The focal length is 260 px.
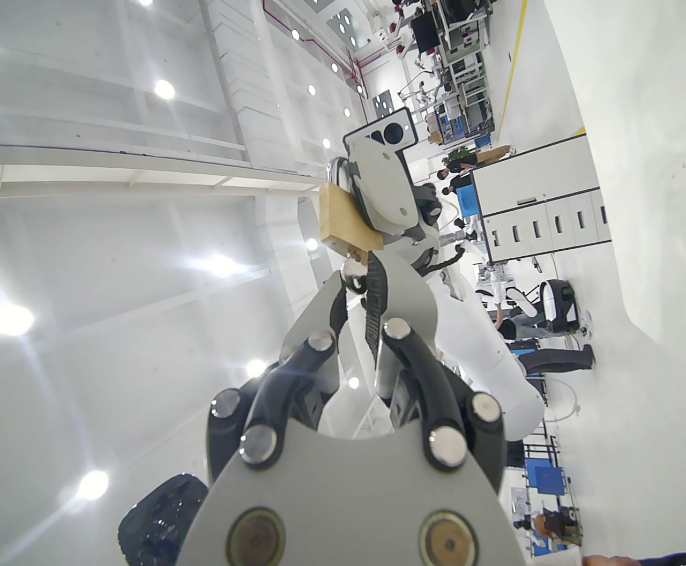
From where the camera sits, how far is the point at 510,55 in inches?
108.46

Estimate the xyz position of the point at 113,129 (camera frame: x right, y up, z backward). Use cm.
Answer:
(-182.5, 114.8, -190.8)

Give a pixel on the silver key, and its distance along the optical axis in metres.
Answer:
(352, 281), 0.124 metres

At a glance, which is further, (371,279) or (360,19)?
(360,19)

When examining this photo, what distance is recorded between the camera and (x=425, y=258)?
0.246 m

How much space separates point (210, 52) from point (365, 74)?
398.5 centimetres

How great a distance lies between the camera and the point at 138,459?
1.905 metres

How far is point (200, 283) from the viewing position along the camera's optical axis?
8.178 feet

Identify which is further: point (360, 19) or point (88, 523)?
point (360, 19)

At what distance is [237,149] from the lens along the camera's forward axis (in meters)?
2.882

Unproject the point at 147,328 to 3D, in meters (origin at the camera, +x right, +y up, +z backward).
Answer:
(-1.625, -0.467, -2.088)

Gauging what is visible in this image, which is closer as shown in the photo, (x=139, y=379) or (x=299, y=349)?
(x=299, y=349)

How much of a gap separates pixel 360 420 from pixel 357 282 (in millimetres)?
5217

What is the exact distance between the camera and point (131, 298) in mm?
2022

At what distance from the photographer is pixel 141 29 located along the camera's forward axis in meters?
2.091

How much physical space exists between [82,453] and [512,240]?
341.4 cm

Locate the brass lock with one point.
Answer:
[344,219]

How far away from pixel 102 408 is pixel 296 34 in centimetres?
539.2

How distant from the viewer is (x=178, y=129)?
7.755 feet
